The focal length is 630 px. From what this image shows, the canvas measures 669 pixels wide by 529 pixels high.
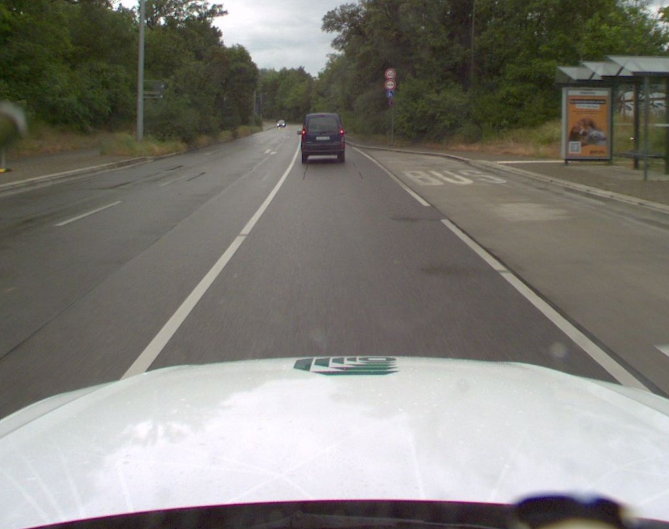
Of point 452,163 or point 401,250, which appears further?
point 452,163

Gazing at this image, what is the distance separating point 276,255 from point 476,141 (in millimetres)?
24152

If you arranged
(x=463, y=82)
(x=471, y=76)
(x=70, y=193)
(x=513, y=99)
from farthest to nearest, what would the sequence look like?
(x=463, y=82), (x=471, y=76), (x=513, y=99), (x=70, y=193)

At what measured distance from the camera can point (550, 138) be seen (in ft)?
75.9

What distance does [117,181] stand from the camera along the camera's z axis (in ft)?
53.1

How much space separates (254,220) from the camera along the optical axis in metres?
9.76

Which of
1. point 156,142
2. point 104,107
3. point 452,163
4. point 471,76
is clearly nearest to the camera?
point 452,163

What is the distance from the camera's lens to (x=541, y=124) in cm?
2771

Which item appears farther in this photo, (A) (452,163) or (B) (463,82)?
(B) (463,82)

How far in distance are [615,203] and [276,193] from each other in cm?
653

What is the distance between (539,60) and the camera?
1071 inches

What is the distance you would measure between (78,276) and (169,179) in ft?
34.7

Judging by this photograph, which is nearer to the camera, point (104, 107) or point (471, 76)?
point (471, 76)

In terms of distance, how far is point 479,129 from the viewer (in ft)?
97.1

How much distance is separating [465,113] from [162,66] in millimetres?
42346

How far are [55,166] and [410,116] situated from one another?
19.0m

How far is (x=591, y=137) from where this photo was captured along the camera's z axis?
1756cm

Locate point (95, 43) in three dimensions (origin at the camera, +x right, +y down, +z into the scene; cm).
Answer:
(-1808, -1630, 4494)

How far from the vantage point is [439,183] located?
48.4 ft

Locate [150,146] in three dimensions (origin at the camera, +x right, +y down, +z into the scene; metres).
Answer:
(-8.09, -5.13, 27.06)

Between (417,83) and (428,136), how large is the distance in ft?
9.41

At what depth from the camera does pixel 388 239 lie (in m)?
8.14

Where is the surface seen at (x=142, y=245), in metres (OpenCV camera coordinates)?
(-2.37, -0.27, 7.89)
